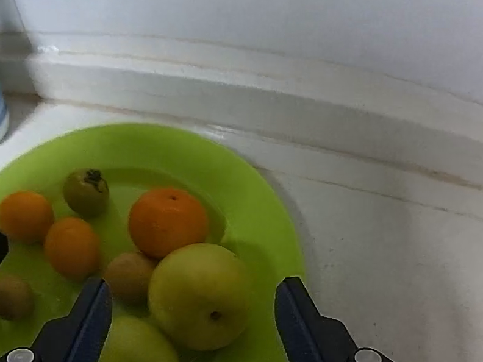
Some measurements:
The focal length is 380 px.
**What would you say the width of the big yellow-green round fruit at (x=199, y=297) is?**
0.045 m

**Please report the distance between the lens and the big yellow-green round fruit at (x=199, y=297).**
0.152 m

